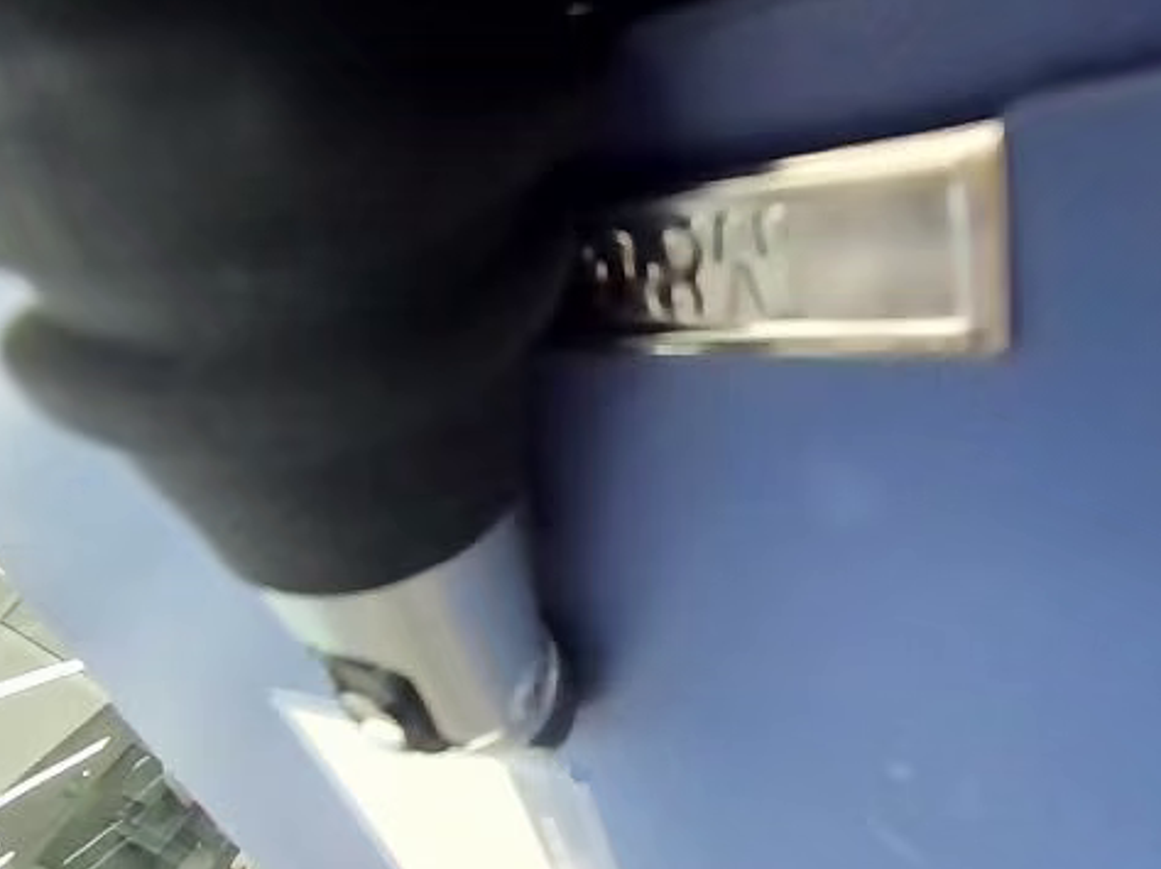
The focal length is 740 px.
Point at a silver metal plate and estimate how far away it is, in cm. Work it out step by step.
Location: (865, 248)
Endpoints: (581, 238), (1005, 238)
Size in pixels = 1005 - 581 = 424 px
Physical size ≈ 3.8 cm
Depth = focal length × physical size / size in pixels = 740 × 3.8 / 424 = 6.6 cm
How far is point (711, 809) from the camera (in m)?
0.110
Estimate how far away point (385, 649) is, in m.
0.087
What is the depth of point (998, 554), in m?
0.069
